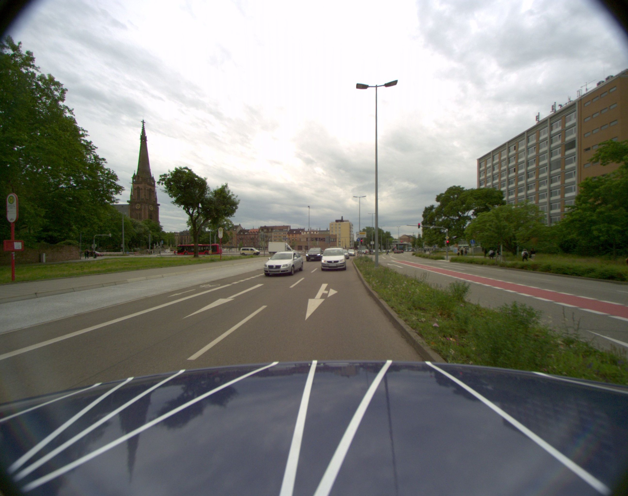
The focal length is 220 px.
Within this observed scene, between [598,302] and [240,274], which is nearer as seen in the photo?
[598,302]

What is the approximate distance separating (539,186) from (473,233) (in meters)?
53.7

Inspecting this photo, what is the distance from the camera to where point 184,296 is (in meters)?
8.36

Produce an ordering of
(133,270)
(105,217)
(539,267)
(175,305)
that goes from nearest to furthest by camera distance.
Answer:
1. (175,305)
2. (133,270)
3. (539,267)
4. (105,217)

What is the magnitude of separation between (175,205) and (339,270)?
2271cm

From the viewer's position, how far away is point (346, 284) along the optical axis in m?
10.2

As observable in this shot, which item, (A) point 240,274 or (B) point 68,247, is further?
(B) point 68,247

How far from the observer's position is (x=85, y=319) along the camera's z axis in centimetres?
590

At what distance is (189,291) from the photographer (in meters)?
9.59

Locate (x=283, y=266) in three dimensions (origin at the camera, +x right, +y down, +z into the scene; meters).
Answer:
(-1.84, 0.96, 12.91)

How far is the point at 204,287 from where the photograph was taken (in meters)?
10.5

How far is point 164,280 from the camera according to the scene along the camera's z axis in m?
12.2

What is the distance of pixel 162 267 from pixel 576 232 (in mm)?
34368

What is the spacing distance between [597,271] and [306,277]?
17.0 metres

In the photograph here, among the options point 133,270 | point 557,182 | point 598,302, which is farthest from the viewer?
point 557,182

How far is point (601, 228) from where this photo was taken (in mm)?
17539

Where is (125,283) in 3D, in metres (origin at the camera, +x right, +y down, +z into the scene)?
(-8.85, 1.56, 10.30)

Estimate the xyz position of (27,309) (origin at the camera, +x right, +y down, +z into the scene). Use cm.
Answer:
(-863, 176, 660)

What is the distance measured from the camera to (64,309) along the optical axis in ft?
21.9

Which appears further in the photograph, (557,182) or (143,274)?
(557,182)

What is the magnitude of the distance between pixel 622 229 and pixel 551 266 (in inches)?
428

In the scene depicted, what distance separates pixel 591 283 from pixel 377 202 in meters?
12.2

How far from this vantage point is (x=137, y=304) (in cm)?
727
